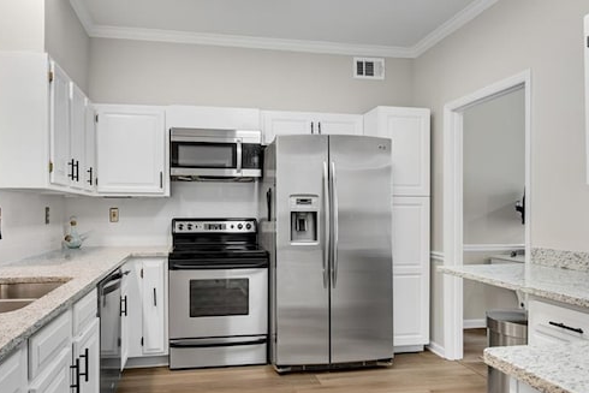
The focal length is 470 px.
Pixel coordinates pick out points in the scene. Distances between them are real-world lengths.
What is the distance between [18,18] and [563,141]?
327 centimetres

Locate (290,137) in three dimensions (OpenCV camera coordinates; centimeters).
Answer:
(-3, -45, 358)

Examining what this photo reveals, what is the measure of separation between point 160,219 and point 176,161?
0.64 metres

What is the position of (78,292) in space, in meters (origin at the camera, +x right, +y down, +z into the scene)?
(-0.90, 0.40, 1.95)

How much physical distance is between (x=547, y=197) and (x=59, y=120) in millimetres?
2996

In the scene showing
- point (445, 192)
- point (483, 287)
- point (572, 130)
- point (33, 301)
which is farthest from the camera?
point (483, 287)

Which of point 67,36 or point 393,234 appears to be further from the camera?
point 393,234

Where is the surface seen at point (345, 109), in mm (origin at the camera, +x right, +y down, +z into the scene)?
(501, -852, 4610)

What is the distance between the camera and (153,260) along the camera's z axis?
364 cm

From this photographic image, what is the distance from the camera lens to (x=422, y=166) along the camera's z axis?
4128 mm

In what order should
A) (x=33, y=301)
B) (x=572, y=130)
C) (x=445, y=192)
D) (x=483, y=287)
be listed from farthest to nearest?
(x=483, y=287) > (x=445, y=192) > (x=572, y=130) > (x=33, y=301)

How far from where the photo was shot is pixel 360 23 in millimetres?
4016

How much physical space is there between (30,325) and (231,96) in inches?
128

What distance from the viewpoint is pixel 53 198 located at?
3.59 metres

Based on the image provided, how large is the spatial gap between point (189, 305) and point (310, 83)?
235 cm

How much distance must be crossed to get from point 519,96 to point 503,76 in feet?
6.87

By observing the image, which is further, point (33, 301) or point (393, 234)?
point (393, 234)

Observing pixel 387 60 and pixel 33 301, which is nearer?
pixel 33 301

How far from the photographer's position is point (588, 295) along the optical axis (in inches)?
74.7

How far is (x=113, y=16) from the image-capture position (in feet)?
12.6

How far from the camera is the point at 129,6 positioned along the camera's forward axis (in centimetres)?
367

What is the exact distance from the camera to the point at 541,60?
296 centimetres

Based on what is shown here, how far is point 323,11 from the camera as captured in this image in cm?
377
